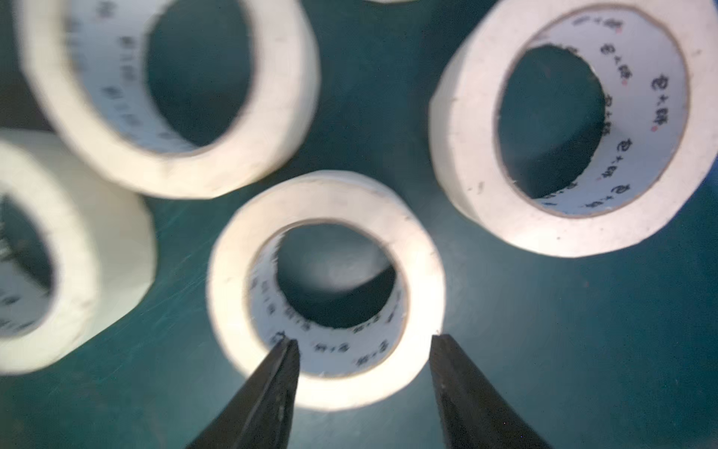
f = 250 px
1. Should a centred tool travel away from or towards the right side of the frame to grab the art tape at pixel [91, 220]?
away from
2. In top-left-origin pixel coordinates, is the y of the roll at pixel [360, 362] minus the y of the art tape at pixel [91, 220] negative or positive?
positive
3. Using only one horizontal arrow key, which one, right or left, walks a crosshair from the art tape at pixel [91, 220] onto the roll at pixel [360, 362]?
right
